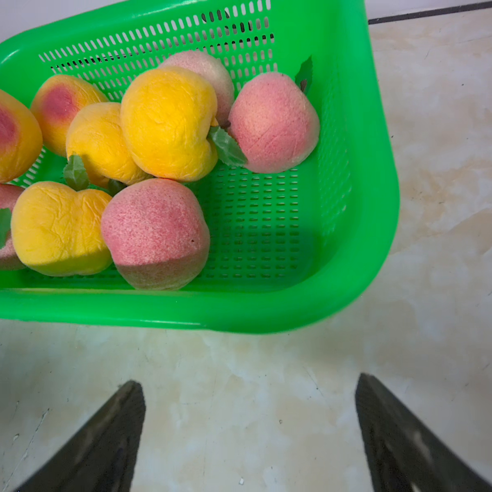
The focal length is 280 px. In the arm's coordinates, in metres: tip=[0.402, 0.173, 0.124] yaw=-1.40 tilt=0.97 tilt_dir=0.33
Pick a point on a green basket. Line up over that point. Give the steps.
Green basket: pixel (303, 226)
Where the gripper would land: (287, 397)
Error right in the image: about 0.020 m
Error up in the image: about 0.118 m
Image right, in the arm's axes = (cos(yaw), sin(yaw)) = (cos(-1.40), sin(-1.40)) = (0.170, -0.985)
Image up, in the arm's axes = (-sin(yaw), cos(yaw)) = (0.985, 0.170)
Move = error right * image right + error up * image up = 0.020 * (0.170, -0.985) + 0.118 * (0.985, 0.170) = (0.120, 0.000) m
New position = tip + move = (0.402, 0.173) + (0.120, 0.000) = (0.522, 0.173) m
Length of the move = sqrt(0.120^2 + 0.000^2) = 0.120 m
Lined up to begin with (within 0.02 m)? 0.120 >= 0.02, so no
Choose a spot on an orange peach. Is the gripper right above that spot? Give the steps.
Orange peach: pixel (64, 94)
Where the gripper would land: (287, 397)
Error right in the image: about -0.187 m
Error up in the image: about 0.234 m
Image right, in the arm's axes = (cos(yaw), sin(yaw)) = (cos(-1.40), sin(-1.40)) = (0.170, -0.985)
Image up, in the arm's axes = (-sin(yaw), cos(yaw)) = (0.985, 0.170)
Move = error right * image right + error up * image up = -0.187 * (0.170, -0.985) + 0.234 * (0.985, 0.170) = (0.199, 0.224) m
New position = tip + move = (0.402, 0.173) + (0.199, 0.224) = (0.601, 0.397) m
Length of the move = sqrt(0.199^2 + 0.224^2) = 0.300 m
Lined up (within 0.02 m)? 0.300 >= 0.02, so no
